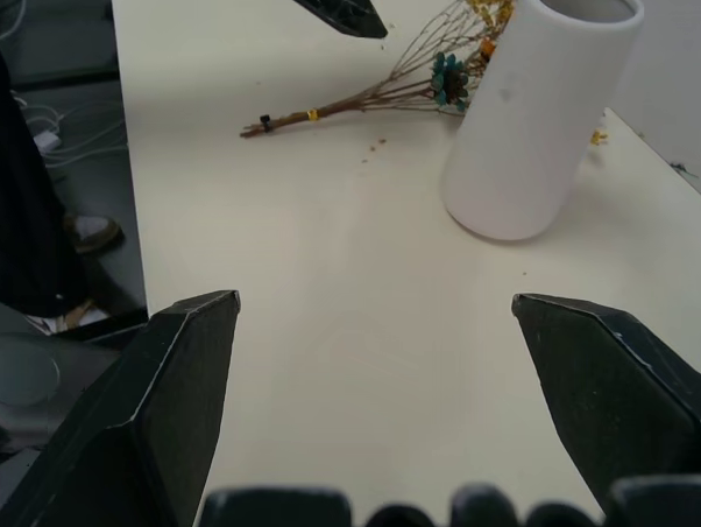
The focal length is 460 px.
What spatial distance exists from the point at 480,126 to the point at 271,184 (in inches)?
5.75

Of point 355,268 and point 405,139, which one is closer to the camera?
point 355,268

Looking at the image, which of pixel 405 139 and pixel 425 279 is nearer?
pixel 425 279

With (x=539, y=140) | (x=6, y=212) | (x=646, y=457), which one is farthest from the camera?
(x=6, y=212)

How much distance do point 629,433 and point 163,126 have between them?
36.4cm

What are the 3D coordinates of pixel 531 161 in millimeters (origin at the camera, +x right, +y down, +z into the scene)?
(100, -56, 255)

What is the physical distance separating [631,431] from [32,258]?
926 millimetres

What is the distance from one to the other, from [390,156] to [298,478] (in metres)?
0.234

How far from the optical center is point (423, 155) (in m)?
0.356

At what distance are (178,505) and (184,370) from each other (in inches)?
0.75

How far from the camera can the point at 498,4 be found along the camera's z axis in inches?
14.08

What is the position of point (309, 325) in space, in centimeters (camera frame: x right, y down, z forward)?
(-2.4, 3.6, 26.4)

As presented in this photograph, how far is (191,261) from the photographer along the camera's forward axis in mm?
283

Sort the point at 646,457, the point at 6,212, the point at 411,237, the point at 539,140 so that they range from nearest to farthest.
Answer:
the point at 646,457
the point at 539,140
the point at 411,237
the point at 6,212

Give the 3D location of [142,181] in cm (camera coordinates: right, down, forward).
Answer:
(-14.6, -5.8, 31.9)

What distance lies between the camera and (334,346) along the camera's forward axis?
0.845 ft

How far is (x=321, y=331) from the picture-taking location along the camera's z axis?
0.861 ft

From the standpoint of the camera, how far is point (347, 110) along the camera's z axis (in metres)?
0.372

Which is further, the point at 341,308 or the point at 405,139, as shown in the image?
the point at 405,139

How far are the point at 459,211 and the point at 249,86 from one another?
0.699ft

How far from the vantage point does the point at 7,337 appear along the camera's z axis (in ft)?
1.158

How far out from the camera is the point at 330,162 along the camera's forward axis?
0.344m

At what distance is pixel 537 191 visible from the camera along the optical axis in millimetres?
271
